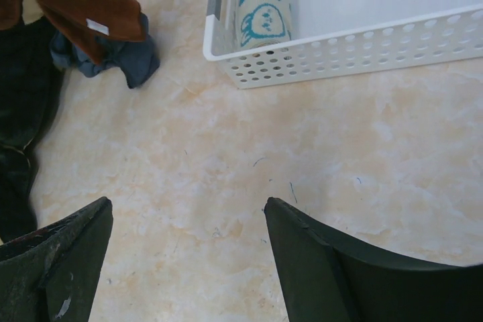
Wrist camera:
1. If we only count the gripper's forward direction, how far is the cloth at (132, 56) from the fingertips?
Approximately 33.6 cm
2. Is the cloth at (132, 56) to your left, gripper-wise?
Yes
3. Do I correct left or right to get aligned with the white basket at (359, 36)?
Right
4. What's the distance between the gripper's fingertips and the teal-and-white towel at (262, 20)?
Approximately 25.4 cm
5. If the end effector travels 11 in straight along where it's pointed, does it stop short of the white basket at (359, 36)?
No
